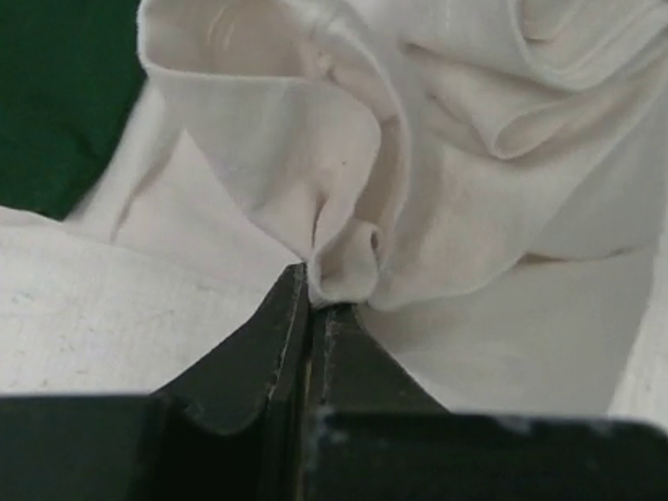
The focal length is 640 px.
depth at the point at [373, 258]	13.0 cm
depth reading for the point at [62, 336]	27.6 cm
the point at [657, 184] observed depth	23.6 cm
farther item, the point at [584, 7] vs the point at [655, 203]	the point at [655, 203]
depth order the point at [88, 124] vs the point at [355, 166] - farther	the point at [88, 124]
